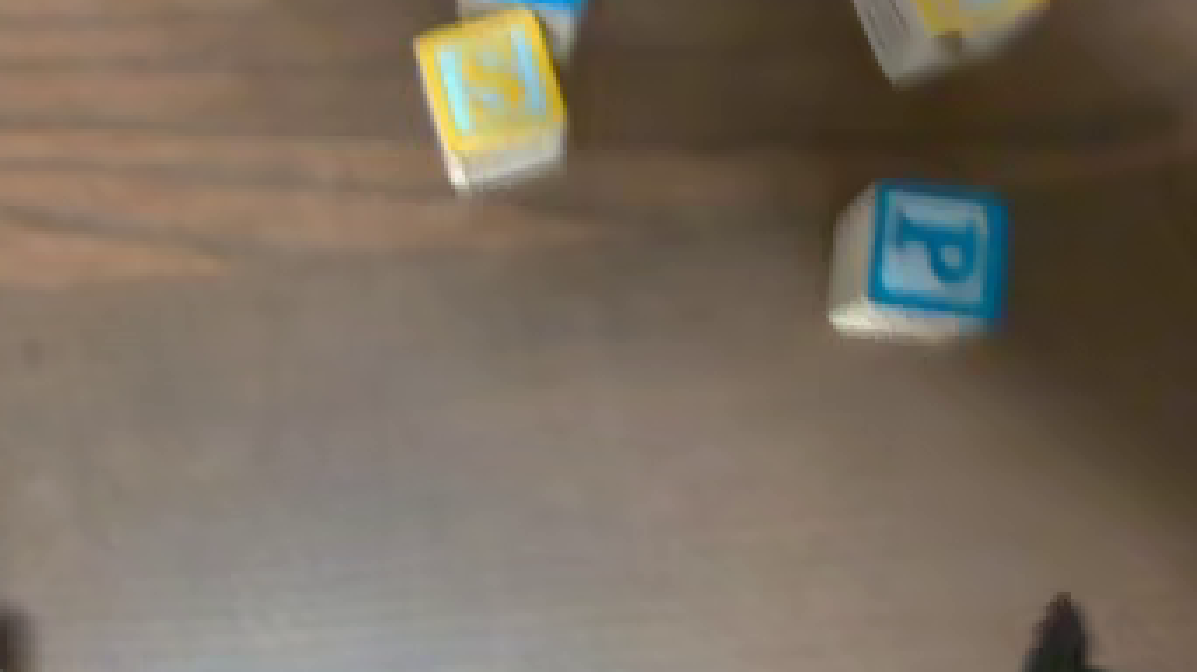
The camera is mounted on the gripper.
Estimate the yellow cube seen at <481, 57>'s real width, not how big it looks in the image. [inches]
1.2 inches
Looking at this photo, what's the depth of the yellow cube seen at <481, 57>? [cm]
27.0 centimetres
